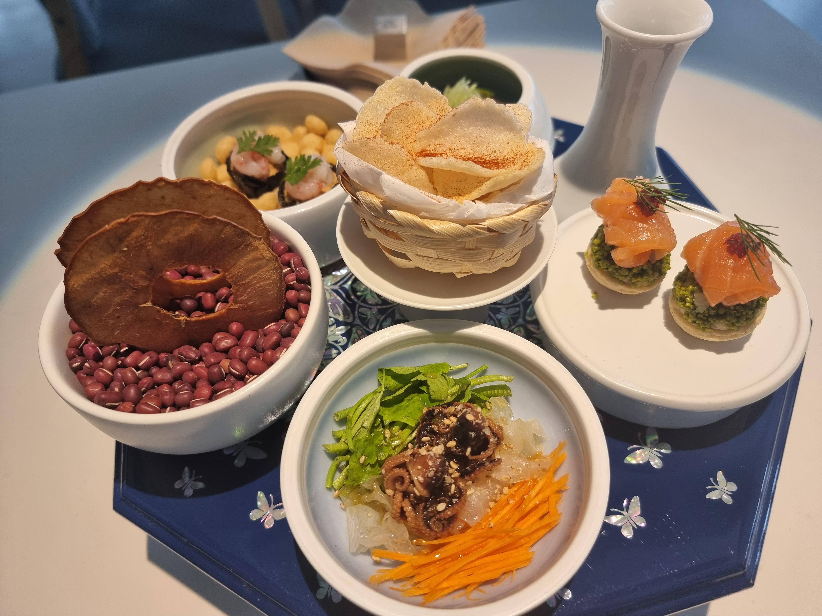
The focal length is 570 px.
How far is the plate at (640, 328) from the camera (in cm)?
23.9
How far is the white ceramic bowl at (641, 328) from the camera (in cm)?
23.9
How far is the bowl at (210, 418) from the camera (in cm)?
23.3
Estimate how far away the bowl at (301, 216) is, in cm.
28.9
